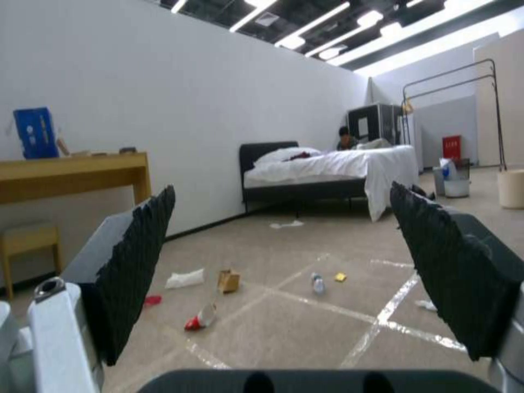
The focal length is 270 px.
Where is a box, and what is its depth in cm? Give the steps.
Location: (228, 279)
Edge pixels: (218, 281), (239, 281)
Size in pixels = 239 - 218 = 21 px
Physical size ~ 13.2 cm
Distance from the camera = focal length * physical size / size in pixels = 270 * 13.2 / 21 = 169.7 cm
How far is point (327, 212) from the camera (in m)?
3.369
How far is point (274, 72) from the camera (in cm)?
462.9
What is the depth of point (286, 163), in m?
3.486
